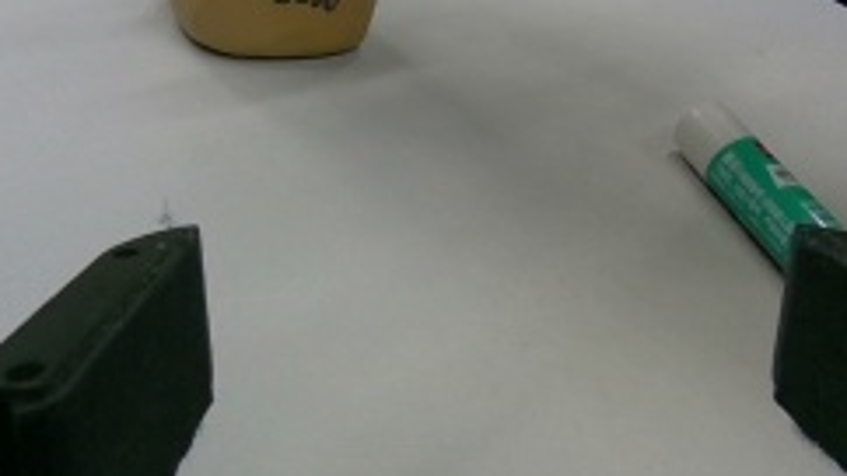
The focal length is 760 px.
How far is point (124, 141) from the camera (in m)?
0.246
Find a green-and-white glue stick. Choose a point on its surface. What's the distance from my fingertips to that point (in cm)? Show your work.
Where the fingertips would meet: at (502, 256), depth ≈ 11.2 cm
Green-and-white glue stick: at (750, 183), depth ≈ 28.2 cm
Forward = object depth - fingertip depth = 28.2 - 11.2 = 17.0 cm
Right of the fingertips ≈ 10.9 cm
Down from the fingertips ≈ -1.7 cm
Straight-line distance = sqrt(forward^2 + right^2 + down^2) = sqrt(17.0^2 + 10.9^2 + (-1.7)^2) = 20.3 cm
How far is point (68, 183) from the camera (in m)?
0.225
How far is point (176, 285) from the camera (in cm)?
8.8
